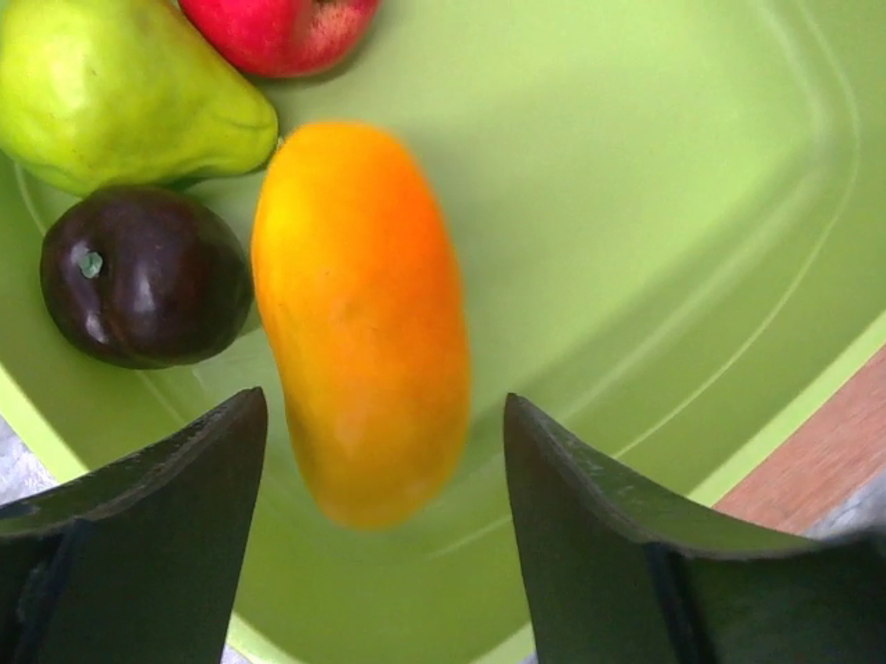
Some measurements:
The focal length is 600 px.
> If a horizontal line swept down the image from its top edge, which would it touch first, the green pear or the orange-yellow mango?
the green pear
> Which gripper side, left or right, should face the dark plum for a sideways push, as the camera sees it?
left
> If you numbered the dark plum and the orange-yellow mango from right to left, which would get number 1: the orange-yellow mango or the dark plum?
the orange-yellow mango
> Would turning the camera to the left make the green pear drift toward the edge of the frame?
no
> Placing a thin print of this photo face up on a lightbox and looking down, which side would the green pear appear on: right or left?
left
